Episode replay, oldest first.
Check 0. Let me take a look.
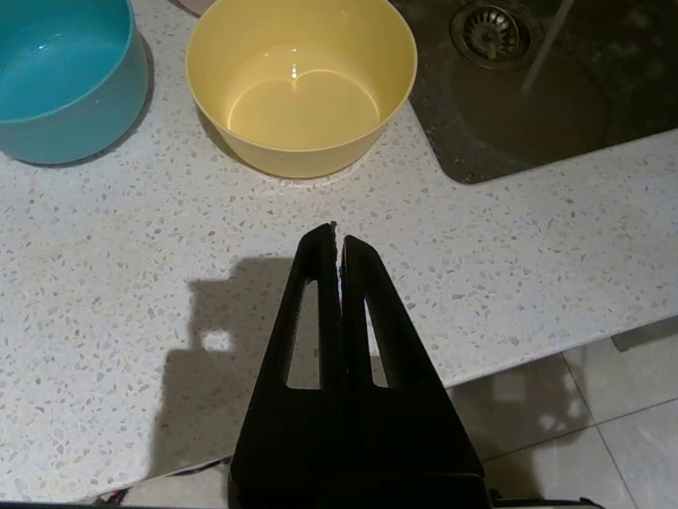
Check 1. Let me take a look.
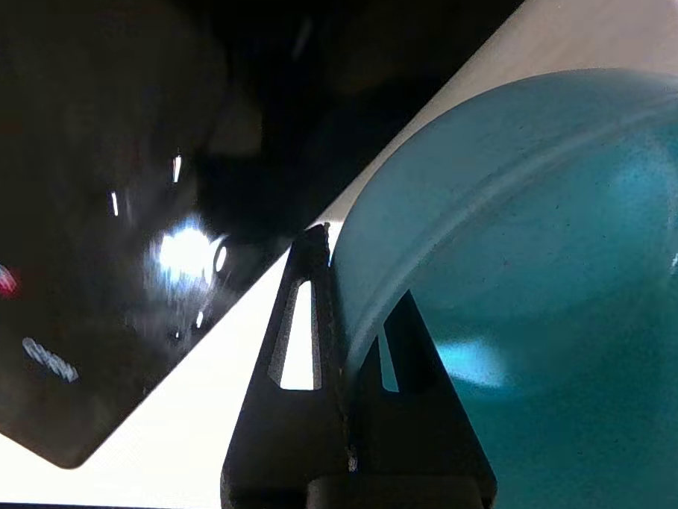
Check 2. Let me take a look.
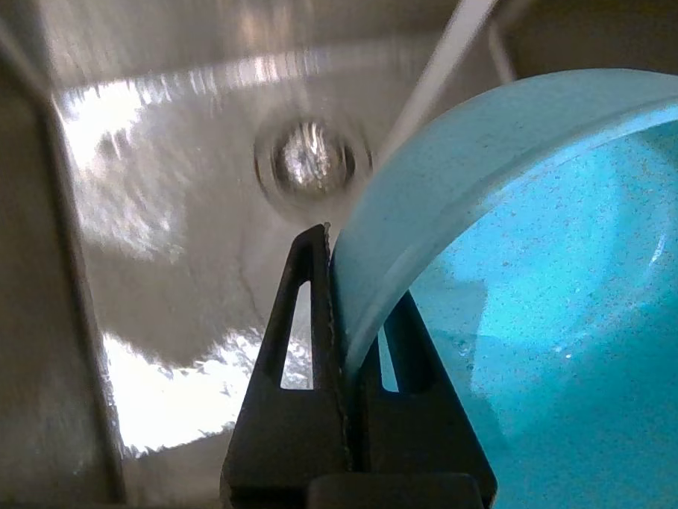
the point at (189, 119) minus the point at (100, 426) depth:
7.3 centimetres
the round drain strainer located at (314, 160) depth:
46.5 centimetres
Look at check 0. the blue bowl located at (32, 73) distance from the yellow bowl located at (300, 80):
17.4 centimetres
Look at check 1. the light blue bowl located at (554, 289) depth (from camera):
16.4 centimetres
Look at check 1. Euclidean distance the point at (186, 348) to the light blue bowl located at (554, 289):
13.6 centimetres
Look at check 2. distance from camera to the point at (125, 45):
40.0 centimetres
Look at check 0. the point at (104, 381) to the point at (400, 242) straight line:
17.7 centimetres
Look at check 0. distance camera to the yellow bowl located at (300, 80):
31.5 centimetres
